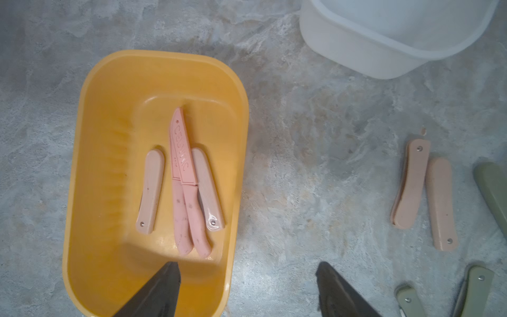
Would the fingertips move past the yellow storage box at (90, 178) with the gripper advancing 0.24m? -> Yes.
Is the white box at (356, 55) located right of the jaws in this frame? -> Yes.
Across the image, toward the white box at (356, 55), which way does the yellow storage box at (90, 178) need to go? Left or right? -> Right.
